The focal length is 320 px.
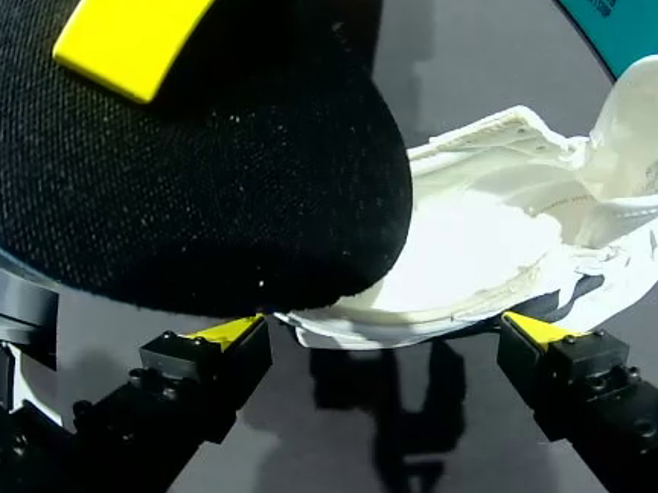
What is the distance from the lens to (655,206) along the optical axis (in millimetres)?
50

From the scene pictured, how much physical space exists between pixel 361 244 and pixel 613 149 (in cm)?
11.2

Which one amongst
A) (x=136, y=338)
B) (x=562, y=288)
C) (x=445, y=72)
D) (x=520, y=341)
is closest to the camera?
(x=520, y=341)

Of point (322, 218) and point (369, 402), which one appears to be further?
point (369, 402)

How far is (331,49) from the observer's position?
7.5cm

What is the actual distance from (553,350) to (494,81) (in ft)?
0.887

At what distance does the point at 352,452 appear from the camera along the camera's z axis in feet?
0.573

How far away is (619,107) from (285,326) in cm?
21.4

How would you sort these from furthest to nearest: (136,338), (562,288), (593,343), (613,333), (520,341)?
(136,338) → (613,333) → (562,288) → (520,341) → (593,343)

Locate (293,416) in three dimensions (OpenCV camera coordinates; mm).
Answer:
(-27, 109, 188)

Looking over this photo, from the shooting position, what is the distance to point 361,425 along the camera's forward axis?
0.180 meters

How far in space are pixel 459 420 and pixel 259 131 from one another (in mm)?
195

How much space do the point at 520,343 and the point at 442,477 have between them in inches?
5.27

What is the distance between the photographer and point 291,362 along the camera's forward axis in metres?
0.199

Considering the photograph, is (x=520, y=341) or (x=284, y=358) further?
(x=284, y=358)

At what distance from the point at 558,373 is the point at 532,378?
17 mm

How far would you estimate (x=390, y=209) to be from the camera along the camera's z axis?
3.73 inches

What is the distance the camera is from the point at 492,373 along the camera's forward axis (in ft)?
0.575

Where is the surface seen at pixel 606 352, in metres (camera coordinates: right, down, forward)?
(0.069, 0.031, 0.057)

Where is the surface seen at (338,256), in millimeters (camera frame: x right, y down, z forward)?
(2, 2, 79)

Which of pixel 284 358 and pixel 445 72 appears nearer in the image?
pixel 284 358

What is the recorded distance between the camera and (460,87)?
9.72 inches

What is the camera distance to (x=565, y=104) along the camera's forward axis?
0.226 metres
